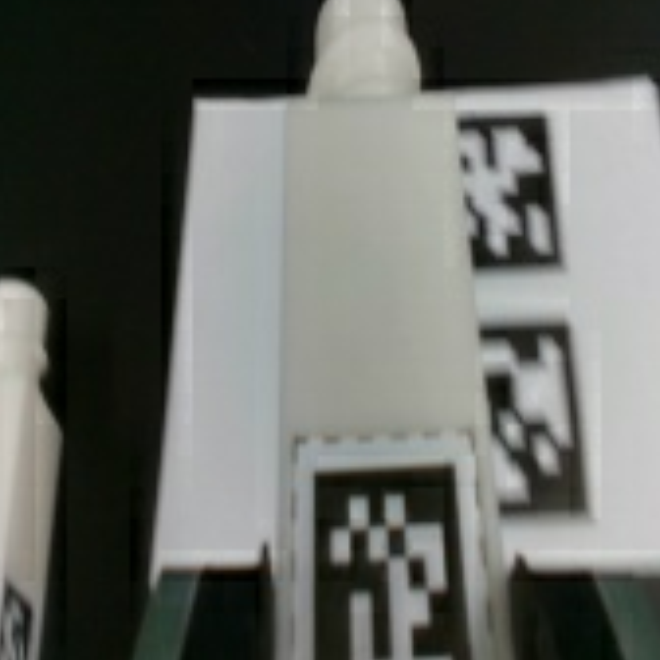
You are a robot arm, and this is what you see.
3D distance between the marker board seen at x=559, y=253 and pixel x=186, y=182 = 0.161 meters
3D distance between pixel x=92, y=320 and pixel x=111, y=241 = 0.022 meters
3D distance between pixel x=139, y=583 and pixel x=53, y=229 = 0.100 meters
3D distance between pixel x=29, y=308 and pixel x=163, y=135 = 0.075 meters
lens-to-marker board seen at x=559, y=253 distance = 0.255 meters
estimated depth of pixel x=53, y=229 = 0.272 meters
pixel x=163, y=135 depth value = 0.283 meters
